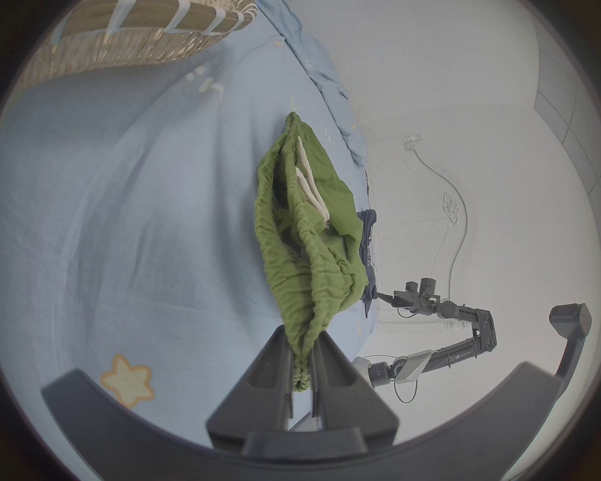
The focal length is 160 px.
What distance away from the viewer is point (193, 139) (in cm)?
10.5

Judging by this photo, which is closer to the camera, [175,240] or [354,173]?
[175,240]

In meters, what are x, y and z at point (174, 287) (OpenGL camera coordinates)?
(-0.084, -0.031, -0.089)

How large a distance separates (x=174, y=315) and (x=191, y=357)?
0.113 feet

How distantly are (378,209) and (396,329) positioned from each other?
0.785 metres

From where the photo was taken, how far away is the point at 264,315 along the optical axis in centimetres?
15.8

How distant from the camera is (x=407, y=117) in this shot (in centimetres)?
116.1

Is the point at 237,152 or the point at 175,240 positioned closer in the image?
the point at 175,240

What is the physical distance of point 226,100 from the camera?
132 mm

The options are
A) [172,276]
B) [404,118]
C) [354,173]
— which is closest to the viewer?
[172,276]

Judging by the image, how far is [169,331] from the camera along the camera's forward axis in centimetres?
8.0

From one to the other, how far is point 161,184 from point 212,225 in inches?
1.92

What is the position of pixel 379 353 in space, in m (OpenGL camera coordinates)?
(0.473, -0.671, -0.785)

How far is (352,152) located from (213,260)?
2.908 ft

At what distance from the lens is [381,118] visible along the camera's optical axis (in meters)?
1.392

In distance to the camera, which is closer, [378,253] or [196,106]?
[196,106]

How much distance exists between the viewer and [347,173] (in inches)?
24.08

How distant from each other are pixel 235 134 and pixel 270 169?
0.184 ft

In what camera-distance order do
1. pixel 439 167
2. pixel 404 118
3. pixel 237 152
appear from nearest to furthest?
1. pixel 237 152
2. pixel 439 167
3. pixel 404 118

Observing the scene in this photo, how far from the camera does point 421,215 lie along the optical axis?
89.0 cm

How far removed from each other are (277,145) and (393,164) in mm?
1279

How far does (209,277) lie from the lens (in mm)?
114

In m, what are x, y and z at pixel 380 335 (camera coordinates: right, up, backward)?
(0.473, -0.560, -0.815)
